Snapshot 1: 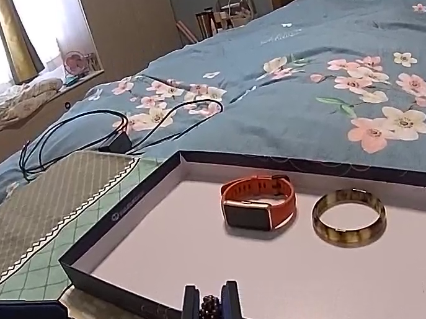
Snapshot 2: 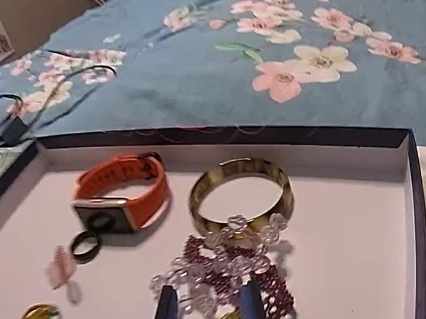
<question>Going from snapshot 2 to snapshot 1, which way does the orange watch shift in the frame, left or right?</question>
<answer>right</answer>
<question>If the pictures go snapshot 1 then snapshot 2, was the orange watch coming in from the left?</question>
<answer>no</answer>
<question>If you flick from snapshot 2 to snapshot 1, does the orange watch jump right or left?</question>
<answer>right</answer>
